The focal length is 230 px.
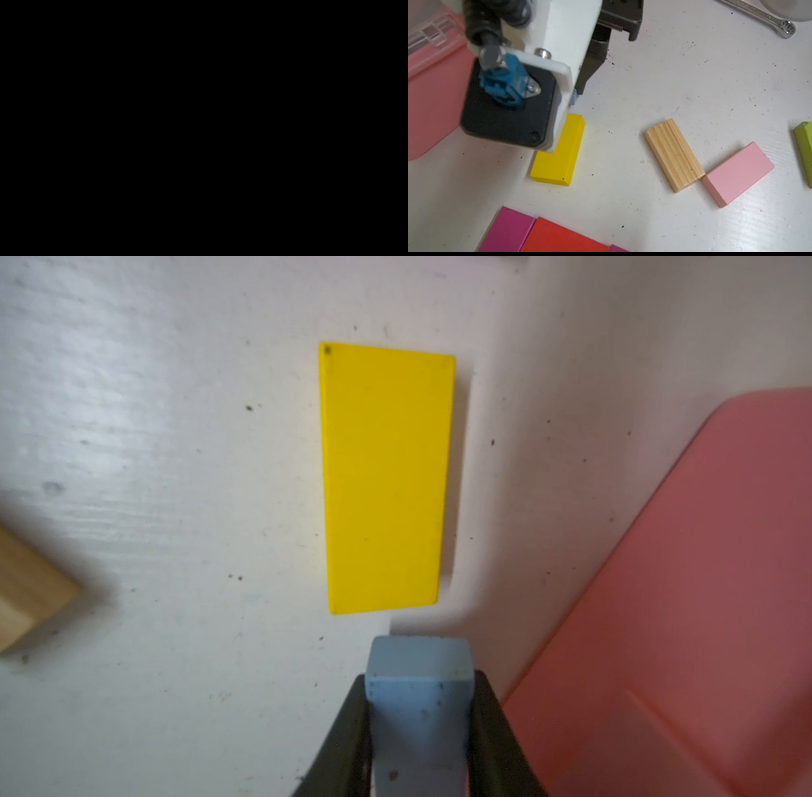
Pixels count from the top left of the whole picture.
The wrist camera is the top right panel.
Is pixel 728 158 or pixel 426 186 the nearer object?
pixel 728 158

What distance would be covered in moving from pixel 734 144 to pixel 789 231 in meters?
0.085

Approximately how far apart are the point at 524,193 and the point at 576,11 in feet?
0.473

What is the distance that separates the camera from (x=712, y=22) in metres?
0.284

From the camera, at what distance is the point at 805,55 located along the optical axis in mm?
253

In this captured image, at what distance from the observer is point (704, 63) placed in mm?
256

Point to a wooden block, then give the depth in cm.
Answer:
(674, 154), 19.4 cm

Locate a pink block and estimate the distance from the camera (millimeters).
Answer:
(738, 173), 179 millimeters

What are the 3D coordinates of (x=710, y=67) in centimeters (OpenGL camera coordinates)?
(11.5, 6.3, -25.3)

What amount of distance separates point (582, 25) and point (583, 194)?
0.417 ft

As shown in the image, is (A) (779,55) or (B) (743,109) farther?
(A) (779,55)

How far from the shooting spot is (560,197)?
0.200 meters

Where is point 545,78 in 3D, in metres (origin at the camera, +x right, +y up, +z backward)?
(-0.024, 0.017, -0.099)

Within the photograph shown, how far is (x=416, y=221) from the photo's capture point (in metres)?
0.202

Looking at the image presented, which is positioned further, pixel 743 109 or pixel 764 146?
pixel 743 109

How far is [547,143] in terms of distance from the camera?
0.324 feet

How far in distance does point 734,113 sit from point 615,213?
0.153 meters

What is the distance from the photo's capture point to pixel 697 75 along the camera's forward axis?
0.249 m

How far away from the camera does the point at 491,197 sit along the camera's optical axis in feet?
0.673
